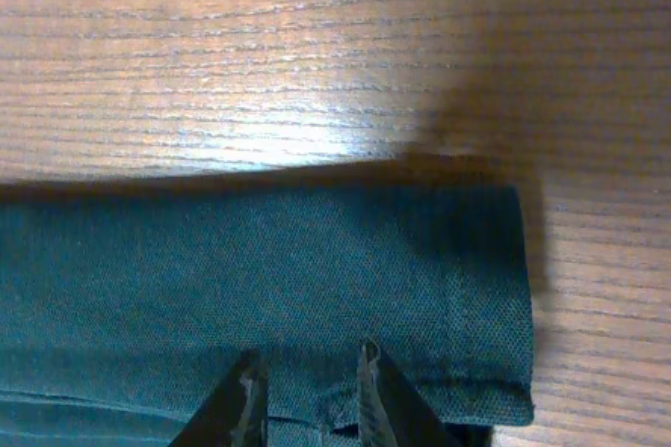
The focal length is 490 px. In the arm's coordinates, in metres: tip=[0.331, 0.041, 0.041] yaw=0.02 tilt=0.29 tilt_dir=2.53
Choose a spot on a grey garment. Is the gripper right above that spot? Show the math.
Grey garment: pixel (46, 323)
Where the gripper would land: (343, 299)
Offset right in the picture ≈ -0.098 m
Offset up in the picture ≈ -0.020 m
Picture right, in the arm's axes = (cos(yaw), sin(yaw)) = (cos(0.02), sin(0.02)) = (1.000, 0.020)
Picture up, in the arm's axes = (-sin(yaw), cos(yaw)) = (-0.020, 1.000)
Move = offset right * picture right + offset up * picture up = -0.098 * (1.000, 0.020) + (-0.020) * (-0.020, 1.000) = (-0.098, -0.022) m
Target = tip + move = (0.331, 0.041) + (-0.098, -0.022) = (0.233, 0.019) m
Distance to move = sqrt((-0.098)^2 + (-0.022)^2) = 0.100 m
Lined up (within 0.02 m)? 0.100 >= 0.02, so no
